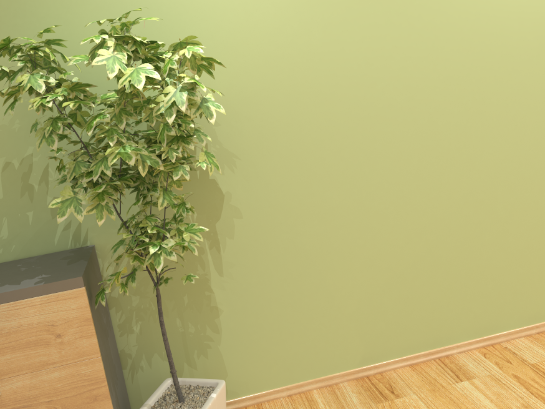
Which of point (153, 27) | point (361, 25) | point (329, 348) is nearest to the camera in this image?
point (153, 27)

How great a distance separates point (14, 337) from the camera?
203cm

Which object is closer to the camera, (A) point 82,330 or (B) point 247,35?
(A) point 82,330

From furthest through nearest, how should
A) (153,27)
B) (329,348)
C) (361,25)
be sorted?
1. (329,348)
2. (361,25)
3. (153,27)

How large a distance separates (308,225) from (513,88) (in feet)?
4.08

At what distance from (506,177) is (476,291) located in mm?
622

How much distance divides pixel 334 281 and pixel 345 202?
405 millimetres

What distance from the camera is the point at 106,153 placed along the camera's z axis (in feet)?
6.30

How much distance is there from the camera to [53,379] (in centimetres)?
209

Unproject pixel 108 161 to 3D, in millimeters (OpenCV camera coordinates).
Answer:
(-565, -148, 1887)

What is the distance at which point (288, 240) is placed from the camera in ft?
8.85

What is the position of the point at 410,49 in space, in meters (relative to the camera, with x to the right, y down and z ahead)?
(0.66, -0.74, 2.65)

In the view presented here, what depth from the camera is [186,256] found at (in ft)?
8.55

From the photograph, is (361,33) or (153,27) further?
(361,33)

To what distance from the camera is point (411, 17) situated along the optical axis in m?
2.62

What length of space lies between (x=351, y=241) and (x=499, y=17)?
1.31 metres

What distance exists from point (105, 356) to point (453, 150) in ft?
6.22

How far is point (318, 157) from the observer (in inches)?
104

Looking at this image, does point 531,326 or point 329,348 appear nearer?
point 329,348

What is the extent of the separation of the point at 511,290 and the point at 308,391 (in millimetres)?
1218

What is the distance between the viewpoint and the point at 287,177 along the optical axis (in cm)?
264

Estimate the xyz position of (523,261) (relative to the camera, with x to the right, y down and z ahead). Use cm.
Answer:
(135, 30, 300)

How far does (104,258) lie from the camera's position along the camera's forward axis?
2.52 meters
